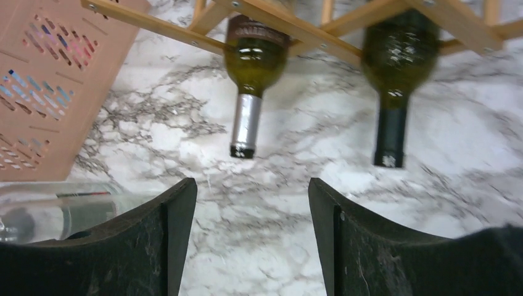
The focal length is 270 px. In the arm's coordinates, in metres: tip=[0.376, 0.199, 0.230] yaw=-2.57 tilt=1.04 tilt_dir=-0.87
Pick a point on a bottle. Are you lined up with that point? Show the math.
Bottle: pixel (402, 39)
Going straight down, the gripper lands at: (295, 187)
Error right in the image ≈ 0.115 m
Error up in the image ≈ 0.132 m
Image right, in the arm's axes = (cos(yaw), sin(yaw)) = (cos(-2.57), sin(-2.57)) = (-0.841, -0.541)
Image up, in the arm's axes = (-sin(yaw), cos(yaw)) = (0.541, -0.841)
Move = error right × image right + error up × image up = 0.115 × (-0.841, -0.541) + 0.132 × (0.541, -0.841) = (-0.025, -0.173) m
Target = tip + move = (0.376, 0.199) + (-0.025, -0.173) = (0.351, 0.026) m
Length of the move = √((-0.025)² + (-0.173)²) = 0.175 m
Lined up (within 0.02 m)? 0.175 ≥ 0.02, so no
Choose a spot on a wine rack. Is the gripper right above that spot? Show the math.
Wine rack: pixel (480, 34)
Going straight down, the gripper lands at: (295, 187)
Error right in the image ≈ 0.177 m
Error up in the image ≈ 0.129 m
Image right, in the arm's axes = (cos(yaw), sin(yaw)) = (cos(-2.57), sin(-2.57)) = (-0.841, -0.541)
Image up, in the arm's axes = (-sin(yaw), cos(yaw)) = (0.541, -0.841)
Move = error right × image right + error up × image up = 0.177 × (-0.841, -0.541) + 0.129 × (0.541, -0.841) = (-0.079, -0.204) m
Target = tip + move = (0.376, 0.199) + (-0.079, -0.204) = (0.297, -0.005) m
Length of the move = √((-0.079)² + (-0.204)²) = 0.219 m
Lined up (within 0.02 m)? 0.219 ≥ 0.02, so no
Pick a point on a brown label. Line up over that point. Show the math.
Brown label: pixel (245, 28)
Going straight down, the gripper lands at: (295, 187)
Error right in the image ≈ -0.033 m
Error up in the image ≈ 0.161 m
Image right, in the arm's axes = (cos(yaw), sin(yaw)) = (cos(-2.57), sin(-2.57)) = (-0.841, -0.541)
Image up, in the arm's axes = (-sin(yaw), cos(yaw)) = (0.541, -0.841)
Move = error right × image right + error up × image up = -0.033 × (-0.841, -0.541) + 0.161 × (0.541, -0.841) = (0.115, -0.118) m
Target = tip + move = (0.376, 0.199) + (0.115, -0.118) = (0.491, 0.081) m
Length of the move = √(0.115² + (-0.118)²) = 0.165 m
Lined up before moving (within 0.02 m)? 0.165 ≥ 0.02, so no
